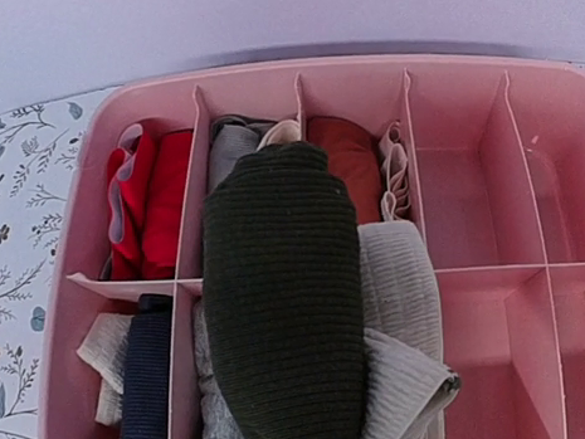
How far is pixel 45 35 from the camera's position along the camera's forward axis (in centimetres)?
30.5

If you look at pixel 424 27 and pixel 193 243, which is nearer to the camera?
pixel 193 243

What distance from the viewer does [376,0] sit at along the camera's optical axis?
28.5 centimetres

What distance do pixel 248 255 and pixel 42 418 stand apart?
15.5cm

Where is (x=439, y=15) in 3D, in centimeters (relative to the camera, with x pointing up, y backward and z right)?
(15.8, -29.0, 10.9)

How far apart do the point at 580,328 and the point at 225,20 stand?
0.33 meters

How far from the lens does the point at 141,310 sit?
0.706ft

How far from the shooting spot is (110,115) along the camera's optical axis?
23.8cm

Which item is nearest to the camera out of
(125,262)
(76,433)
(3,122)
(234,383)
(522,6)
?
(234,383)

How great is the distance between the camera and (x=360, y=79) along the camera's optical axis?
0.766 ft

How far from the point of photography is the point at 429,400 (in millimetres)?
81

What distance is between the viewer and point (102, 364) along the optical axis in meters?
0.20

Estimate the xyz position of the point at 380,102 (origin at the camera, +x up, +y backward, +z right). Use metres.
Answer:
(0.071, -0.247, 0.052)

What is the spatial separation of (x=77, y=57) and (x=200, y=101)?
18.1 centimetres

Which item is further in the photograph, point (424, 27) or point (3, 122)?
point (3, 122)

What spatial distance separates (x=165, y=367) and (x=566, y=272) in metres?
0.21

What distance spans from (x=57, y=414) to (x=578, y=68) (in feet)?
1.11

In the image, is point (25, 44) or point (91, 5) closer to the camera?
point (91, 5)

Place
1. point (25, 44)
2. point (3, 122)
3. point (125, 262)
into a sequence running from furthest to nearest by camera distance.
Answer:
point (3, 122) > point (25, 44) > point (125, 262)

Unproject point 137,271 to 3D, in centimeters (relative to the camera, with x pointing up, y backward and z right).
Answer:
(-2.8, -22.8, -8.7)

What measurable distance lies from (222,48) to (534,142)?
0.25m

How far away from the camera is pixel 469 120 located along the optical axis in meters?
0.25

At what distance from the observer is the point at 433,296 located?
106 millimetres
